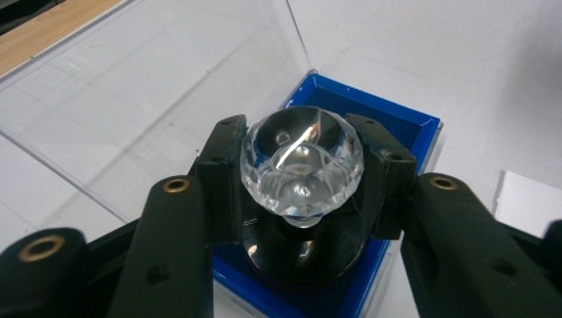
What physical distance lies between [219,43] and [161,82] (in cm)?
5.9

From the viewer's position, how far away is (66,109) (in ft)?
0.665

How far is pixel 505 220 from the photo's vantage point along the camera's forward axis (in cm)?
14.5

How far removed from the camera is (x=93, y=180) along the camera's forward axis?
169mm

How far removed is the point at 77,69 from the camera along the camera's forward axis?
0.227 metres

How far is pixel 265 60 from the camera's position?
8.74 inches

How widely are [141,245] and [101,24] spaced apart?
284mm

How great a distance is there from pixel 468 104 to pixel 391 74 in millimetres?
54

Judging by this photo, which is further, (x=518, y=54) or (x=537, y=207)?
(x=518, y=54)

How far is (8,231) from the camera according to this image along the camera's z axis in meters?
0.153

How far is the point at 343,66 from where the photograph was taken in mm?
214

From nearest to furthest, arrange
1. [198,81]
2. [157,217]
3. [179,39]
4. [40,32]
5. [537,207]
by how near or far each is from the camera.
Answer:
[157,217] → [537,207] → [198,81] → [179,39] → [40,32]

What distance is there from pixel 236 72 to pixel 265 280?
15.4cm

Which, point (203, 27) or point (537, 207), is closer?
point (537, 207)

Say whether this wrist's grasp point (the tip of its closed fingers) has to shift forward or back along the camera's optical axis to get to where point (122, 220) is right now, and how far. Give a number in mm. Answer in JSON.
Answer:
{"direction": "forward", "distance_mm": 46}

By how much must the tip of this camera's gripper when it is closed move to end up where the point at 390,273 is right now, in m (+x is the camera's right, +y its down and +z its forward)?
(0.046, 0.058, 0.026)

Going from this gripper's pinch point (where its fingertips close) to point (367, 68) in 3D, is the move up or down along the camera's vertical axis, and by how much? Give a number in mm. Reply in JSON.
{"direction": "up", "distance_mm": 63}

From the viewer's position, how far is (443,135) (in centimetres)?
17.5

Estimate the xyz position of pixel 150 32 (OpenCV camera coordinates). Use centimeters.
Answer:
(-11.4, -11.1, 24.9)

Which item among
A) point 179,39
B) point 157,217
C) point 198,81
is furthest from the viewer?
point 179,39

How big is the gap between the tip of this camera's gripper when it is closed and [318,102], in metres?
0.075

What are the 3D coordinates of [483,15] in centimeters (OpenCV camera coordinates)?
(17.1, -12.3, 24.3)

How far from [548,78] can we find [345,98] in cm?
14.8

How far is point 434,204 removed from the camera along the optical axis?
2.61 inches

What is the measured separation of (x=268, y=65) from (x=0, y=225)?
0.189m

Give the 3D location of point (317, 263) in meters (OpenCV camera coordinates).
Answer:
(0.013, 0.037, 0.101)

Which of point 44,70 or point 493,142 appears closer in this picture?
point 493,142
